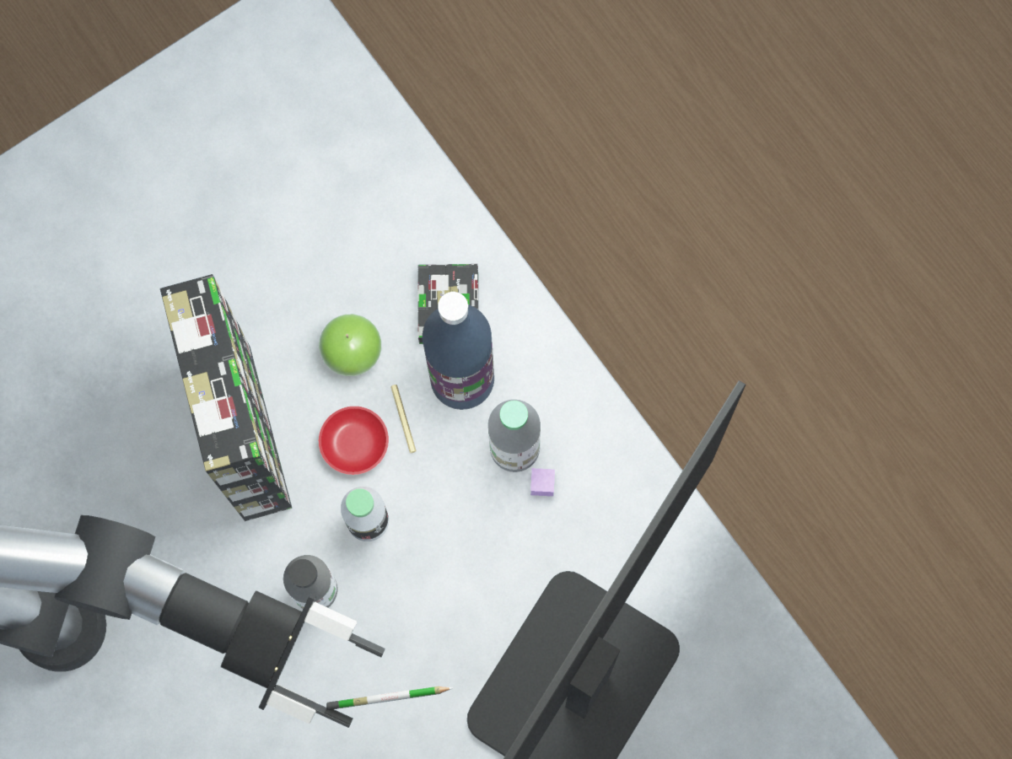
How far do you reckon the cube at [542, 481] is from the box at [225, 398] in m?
About 0.42 m.

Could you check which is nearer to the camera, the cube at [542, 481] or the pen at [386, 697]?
The pen.

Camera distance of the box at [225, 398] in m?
About 2.02 m.

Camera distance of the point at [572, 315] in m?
About 3.17 m.

